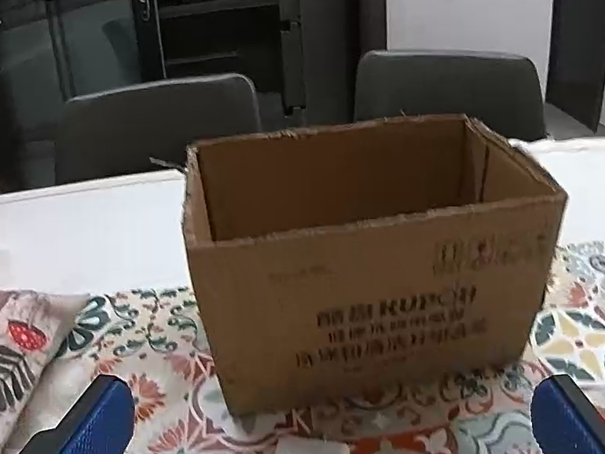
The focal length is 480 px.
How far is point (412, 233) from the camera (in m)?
0.26
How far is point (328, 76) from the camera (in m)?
1.67
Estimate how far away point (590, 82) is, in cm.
285.6
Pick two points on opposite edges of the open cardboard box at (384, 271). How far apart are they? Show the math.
Real size ≈ 20.3 cm
Edge pixels: (359, 122), (403, 385)
Apparent size = sqrt((403 - 359)^2 + (385 - 122)^2) = 267 px
